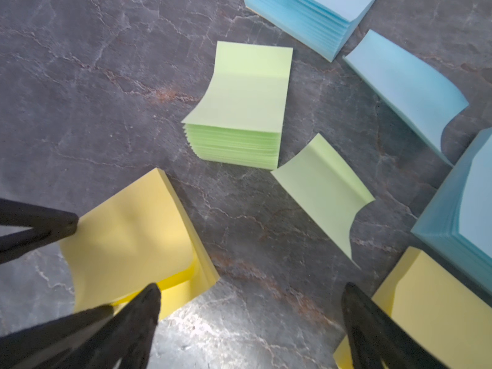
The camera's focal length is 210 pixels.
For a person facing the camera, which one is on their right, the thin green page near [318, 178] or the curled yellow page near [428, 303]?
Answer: the thin green page
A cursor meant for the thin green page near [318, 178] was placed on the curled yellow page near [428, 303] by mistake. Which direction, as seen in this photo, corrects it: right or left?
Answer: left
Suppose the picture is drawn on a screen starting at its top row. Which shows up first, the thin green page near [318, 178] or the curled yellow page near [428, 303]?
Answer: the thin green page
